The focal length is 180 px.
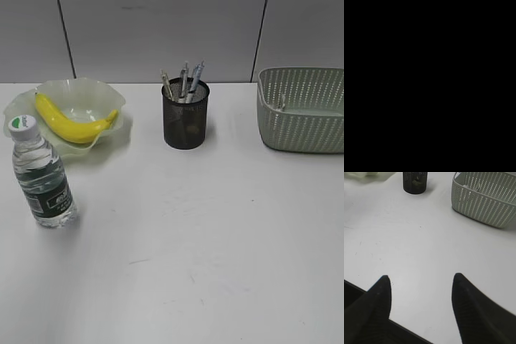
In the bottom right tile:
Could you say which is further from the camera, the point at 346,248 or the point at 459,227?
the point at 459,227

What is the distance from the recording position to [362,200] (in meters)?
0.512

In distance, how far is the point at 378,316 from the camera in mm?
90

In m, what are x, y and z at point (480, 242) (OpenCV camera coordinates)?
(0.132, -0.040, 0.459)

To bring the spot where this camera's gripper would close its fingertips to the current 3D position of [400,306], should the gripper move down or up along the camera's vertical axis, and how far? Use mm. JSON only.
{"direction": "down", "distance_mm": 73}

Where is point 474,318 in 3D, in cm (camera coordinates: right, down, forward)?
(2.0, 2.7, 8.2)

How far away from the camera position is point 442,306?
1.147 feet

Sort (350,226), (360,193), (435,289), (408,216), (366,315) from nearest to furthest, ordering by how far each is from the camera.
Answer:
1. (366,315)
2. (435,289)
3. (350,226)
4. (408,216)
5. (360,193)

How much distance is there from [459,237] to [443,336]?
245mm

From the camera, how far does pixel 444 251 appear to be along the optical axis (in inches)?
16.91

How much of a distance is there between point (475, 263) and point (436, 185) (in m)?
0.326

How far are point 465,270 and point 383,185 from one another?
39.1 cm

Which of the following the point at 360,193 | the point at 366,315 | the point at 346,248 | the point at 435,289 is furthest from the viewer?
the point at 360,193

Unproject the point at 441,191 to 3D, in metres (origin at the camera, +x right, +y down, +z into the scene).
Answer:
(0.038, -0.220, 0.577)

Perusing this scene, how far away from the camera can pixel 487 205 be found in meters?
0.445

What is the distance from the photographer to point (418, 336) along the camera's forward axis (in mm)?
316

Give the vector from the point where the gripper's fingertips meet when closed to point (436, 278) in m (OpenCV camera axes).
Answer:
(0.018, 0.023, 0.263)

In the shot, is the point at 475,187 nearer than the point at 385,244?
No

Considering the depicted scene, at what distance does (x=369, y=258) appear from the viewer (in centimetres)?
39.8

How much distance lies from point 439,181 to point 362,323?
0.619m

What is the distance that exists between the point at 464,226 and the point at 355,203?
318 mm

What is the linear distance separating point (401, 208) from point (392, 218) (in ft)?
0.168

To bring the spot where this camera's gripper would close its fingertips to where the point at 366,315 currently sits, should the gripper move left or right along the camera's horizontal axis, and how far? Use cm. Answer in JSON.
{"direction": "left", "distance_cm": 2.1}

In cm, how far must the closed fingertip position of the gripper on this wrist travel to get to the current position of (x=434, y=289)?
25.1

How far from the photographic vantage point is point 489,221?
1.588ft

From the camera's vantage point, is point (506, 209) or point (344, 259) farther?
point (506, 209)

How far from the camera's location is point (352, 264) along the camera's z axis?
0.386m
